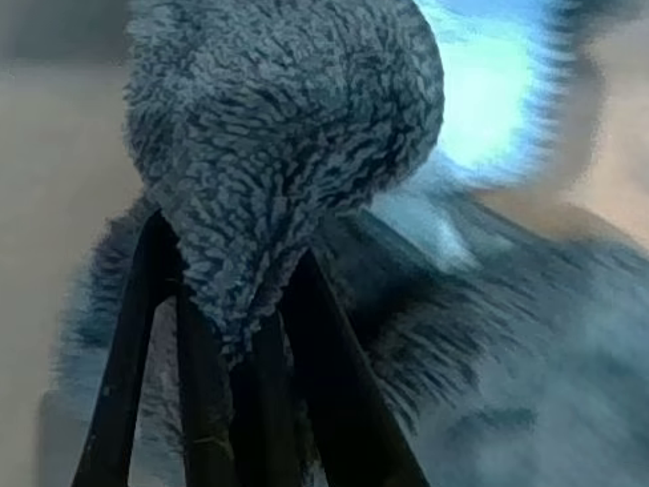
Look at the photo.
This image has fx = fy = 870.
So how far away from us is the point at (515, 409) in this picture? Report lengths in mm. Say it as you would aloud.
One hundred ninety-three millimetres.
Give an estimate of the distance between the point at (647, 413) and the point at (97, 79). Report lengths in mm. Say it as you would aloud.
One hundred forty-one millimetres.
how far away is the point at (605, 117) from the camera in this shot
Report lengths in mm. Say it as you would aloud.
Two hundred fourteen millimetres.
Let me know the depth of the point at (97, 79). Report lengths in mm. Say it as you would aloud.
One hundred ninety-two millimetres.
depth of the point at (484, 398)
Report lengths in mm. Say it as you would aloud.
One hundred eighty-nine millimetres.
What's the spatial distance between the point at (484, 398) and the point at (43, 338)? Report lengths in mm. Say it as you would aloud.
One hundred four millimetres.
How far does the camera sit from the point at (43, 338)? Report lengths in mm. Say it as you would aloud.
Two hundred eight millimetres.
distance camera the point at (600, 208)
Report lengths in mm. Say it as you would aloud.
Two hundred nineteen millimetres.
